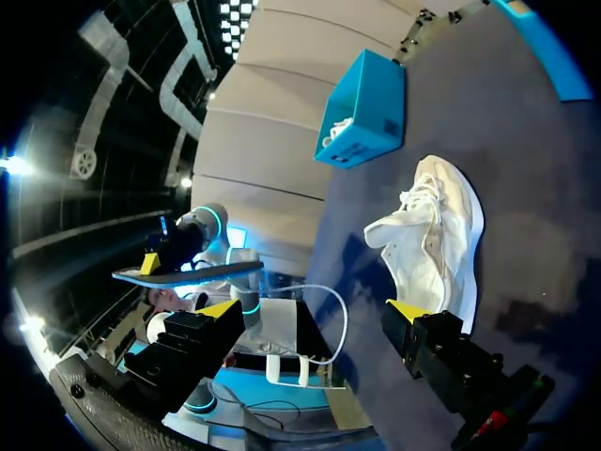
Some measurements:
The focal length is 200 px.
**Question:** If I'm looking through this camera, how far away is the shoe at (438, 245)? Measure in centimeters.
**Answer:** I'd estimate 18.7 cm.

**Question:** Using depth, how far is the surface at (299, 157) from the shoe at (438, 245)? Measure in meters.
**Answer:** Looks like 1.839 m.

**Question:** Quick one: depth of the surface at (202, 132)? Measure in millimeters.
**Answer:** Close to 1568 mm.

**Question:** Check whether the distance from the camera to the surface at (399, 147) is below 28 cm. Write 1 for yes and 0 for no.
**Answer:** 0

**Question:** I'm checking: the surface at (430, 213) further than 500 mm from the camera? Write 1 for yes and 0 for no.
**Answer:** 0

